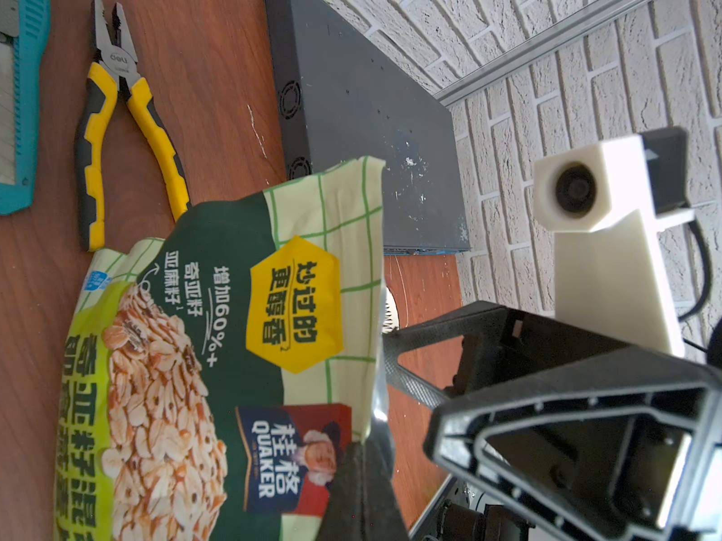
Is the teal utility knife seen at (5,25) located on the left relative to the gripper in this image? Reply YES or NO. YES
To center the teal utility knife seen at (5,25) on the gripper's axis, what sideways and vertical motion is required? left 21.5 cm, up 13.3 cm
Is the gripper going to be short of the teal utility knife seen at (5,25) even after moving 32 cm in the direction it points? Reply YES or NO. NO
